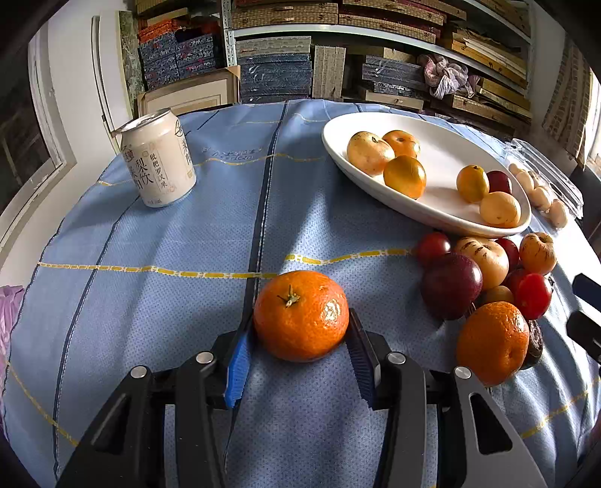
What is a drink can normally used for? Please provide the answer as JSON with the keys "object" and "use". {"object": "drink can", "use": "holding a beverage"}
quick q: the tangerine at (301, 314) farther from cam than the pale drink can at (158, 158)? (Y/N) N.
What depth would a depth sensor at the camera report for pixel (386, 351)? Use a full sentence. Measured from the camera, pixel (386, 351) is 8.2 cm away.
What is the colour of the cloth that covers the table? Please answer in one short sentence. The cloth is blue.
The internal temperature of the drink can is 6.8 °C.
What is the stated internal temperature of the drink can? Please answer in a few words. 6.8 °C
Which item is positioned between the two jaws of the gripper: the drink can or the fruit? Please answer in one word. Fruit
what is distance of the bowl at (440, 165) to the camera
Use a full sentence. Relative to the camera, the bowl at (440, 165) sits at a depth of 24.1 cm.
